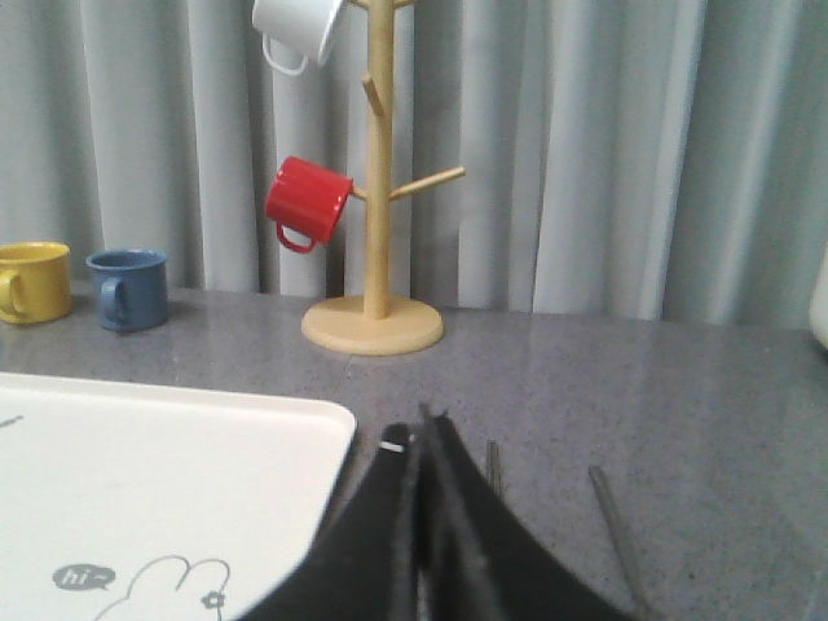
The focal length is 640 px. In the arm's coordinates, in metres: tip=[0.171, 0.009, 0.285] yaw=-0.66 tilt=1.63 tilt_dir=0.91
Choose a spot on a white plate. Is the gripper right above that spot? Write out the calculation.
White plate: pixel (159, 503)
Where the gripper would land: below the picture
Error right in the picture: about -0.159 m
Error up in the picture: about 0.231 m
Picture right, in the arm's axes = (cos(yaw), sin(yaw)) = (cos(-0.66), sin(-0.66)) = (0.790, -0.613)
Picture up, in the arm's axes = (-sin(yaw), cos(yaw)) = (0.613, 0.790)
Move = error right * picture right + error up * picture up = -0.159 * (0.790, -0.613) + 0.231 * (0.613, 0.790) = (0.016, 0.280) m
New position = tip + move = (0.171, 0.009) + (0.016, 0.280) = (0.187, 0.289) m
Length of the move = sqrt(0.016^2 + 0.280^2) = 0.280 m
Lined up (within 0.02 m)? 0.280 >= 0.02, so no
